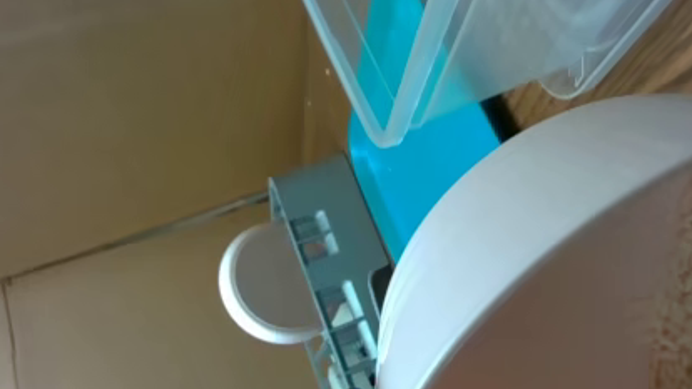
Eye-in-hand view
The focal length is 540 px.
What is the distance between the camera and point <594, 70> in centimetres? Just the number.
23.7
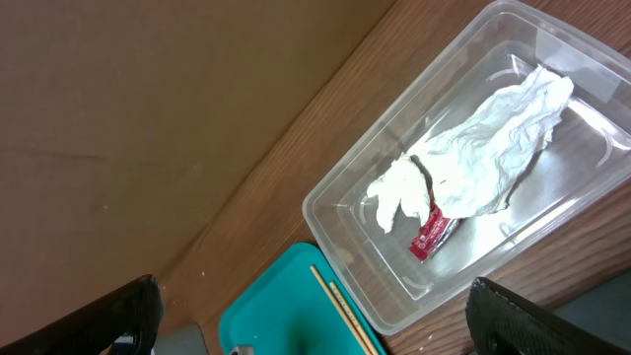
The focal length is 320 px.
What is the distance between the camera and point <187, 189> in centimetres? Just the number.
58.0
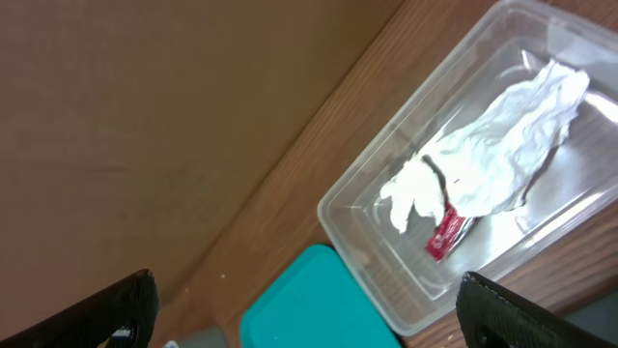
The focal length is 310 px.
What is the distance between the camera and point <416, 171> in centimetres? Just the number.
41.1
